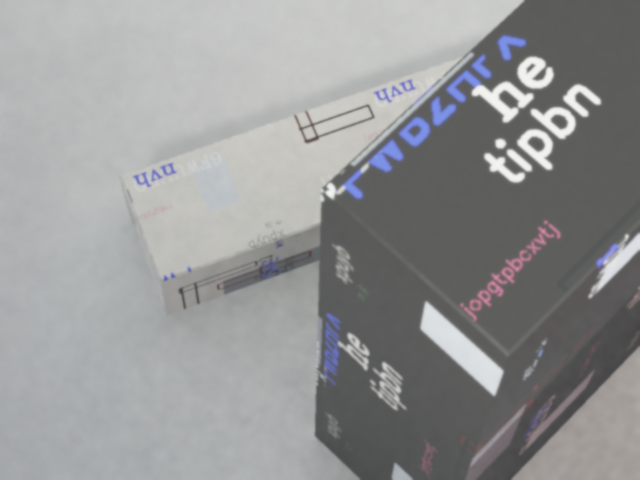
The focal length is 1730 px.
What's the straight distance from the spot at pixel [376, 125] over to the spot at pixel [230, 412] in centimeters? Tell me briefly.

Roughly 12.2 centimetres in a straight line.

What's the difference between how far the spot at pixel [376, 125] is and how far the spot at pixel [586, 169] is from the camera in centimeters? Tell me briefly.

Just about 21.8 centimetres.

Tell me: the spot at pixel [526, 366] or the spot at pixel [417, 471], which is nearer the camera? Tell me briefly.

The spot at pixel [526, 366], it seems.

Can you tell if the spot at pixel [556, 369] is more than 100 centimetres away from the camera?

No.

How far is the spot at pixel [228, 163] from me, looking through this camera in centimeters? Answer in a sentence.

I'd say 65.3 centimetres.

How far does the camera sit from the spot at pixel [230, 412] in centimeters? Tell me briefly.

65.5 centimetres from the camera.

If I drew a straight line from the spot at pixel [586, 169] to the spot at pixel [228, 163], how long would it be in centimeters? Answer in a sentence.

My estimate is 23.6 centimetres.

